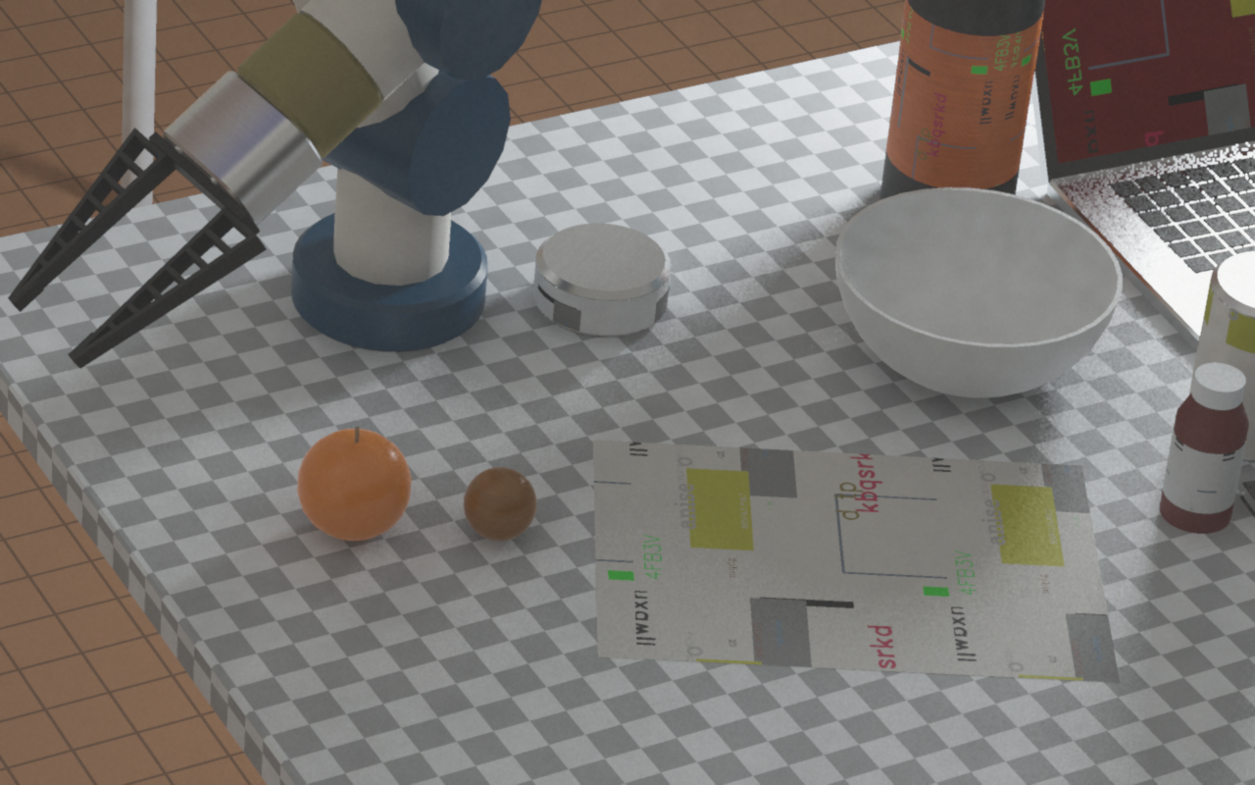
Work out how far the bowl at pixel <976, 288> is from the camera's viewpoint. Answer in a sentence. Along the camera's viewing axis, the bowl at pixel <976, 288> is 2.85 m out.
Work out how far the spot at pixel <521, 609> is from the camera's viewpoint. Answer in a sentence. Along the camera's viewing axis, the spot at pixel <521, 609> is 2.57 m out.
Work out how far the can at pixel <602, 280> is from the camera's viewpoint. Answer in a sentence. Along the camera's viewing axis, the can at pixel <602, 280> is 2.79 m out.
